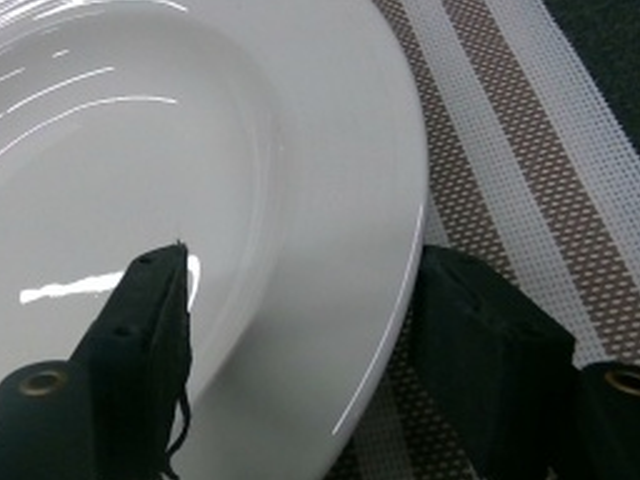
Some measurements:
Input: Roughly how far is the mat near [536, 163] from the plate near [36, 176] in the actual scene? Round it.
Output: 16 centimetres
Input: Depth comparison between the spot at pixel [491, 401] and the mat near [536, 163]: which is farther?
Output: the mat near [536, 163]
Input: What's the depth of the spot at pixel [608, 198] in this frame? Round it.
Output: 15 centimetres
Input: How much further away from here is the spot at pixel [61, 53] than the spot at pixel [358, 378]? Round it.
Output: 10 centimetres
